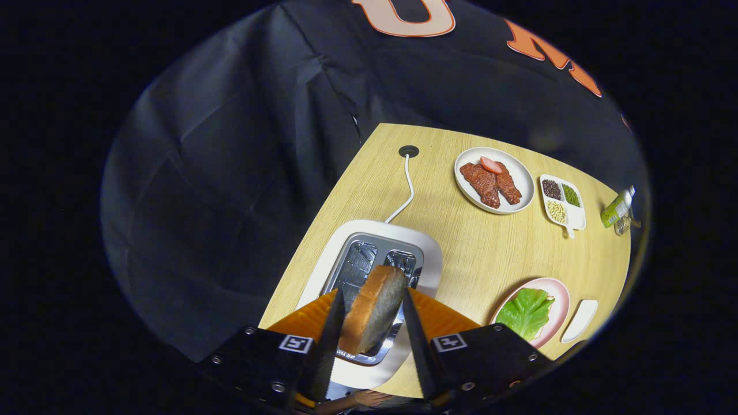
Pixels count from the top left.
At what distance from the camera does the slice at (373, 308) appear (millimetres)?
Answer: about 111 mm
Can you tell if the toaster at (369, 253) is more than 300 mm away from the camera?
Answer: nope
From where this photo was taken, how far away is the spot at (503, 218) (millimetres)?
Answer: about 335 mm
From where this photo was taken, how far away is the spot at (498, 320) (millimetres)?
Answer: about 218 mm
